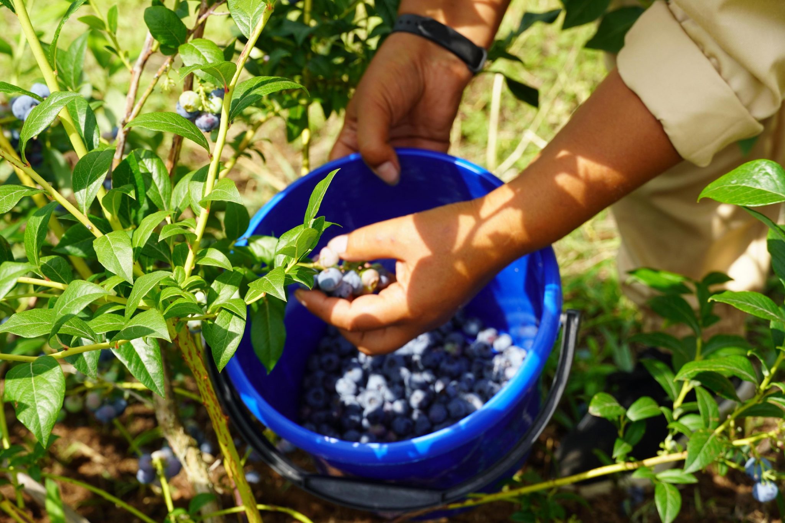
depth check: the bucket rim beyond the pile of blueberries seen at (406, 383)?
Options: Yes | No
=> No
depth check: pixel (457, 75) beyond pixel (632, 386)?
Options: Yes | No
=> No
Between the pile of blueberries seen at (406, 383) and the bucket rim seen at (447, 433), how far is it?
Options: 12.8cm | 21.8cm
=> 21.8cm
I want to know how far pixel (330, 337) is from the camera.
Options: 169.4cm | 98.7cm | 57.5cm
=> 98.7cm
